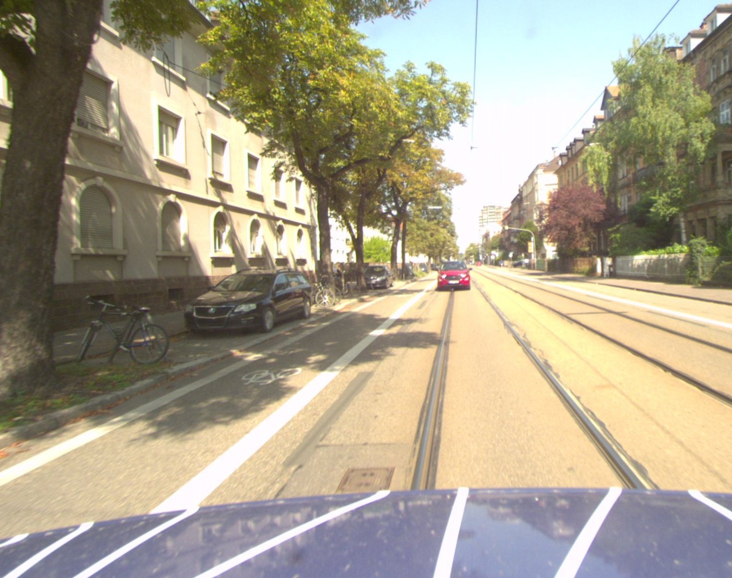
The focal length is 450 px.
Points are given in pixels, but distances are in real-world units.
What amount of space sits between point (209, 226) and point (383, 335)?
1061 centimetres

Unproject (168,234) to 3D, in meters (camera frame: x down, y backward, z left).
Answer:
(-1.85, -16.47, 6.14)

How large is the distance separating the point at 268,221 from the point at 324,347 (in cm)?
1495

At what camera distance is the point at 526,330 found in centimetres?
985

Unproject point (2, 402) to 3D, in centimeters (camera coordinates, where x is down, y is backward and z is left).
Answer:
(123, -609, 387)

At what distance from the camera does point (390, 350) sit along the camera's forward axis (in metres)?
8.73

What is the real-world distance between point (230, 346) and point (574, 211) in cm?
3544

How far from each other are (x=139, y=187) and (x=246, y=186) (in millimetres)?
6886

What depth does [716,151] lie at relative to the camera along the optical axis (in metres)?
19.9

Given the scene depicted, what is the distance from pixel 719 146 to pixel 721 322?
17825mm

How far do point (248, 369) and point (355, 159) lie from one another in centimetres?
1338

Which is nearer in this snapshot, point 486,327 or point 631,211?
point 486,327

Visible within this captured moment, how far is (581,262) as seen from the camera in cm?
3637

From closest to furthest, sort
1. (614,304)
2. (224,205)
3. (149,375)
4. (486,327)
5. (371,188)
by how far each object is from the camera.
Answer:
1. (149,375)
2. (486,327)
3. (614,304)
4. (224,205)
5. (371,188)

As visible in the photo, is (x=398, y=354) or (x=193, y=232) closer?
(x=398, y=354)

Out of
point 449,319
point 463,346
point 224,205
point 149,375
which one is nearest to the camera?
point 149,375

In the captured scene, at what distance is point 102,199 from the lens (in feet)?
45.0

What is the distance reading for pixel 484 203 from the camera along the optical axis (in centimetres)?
5371

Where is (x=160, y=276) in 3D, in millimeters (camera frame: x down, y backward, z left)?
(-450, -15914, 6129)

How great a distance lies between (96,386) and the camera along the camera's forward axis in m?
7.29

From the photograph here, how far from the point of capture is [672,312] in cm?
1111

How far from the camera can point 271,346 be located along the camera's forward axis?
10.7 meters

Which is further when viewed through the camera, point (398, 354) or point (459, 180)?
point (459, 180)
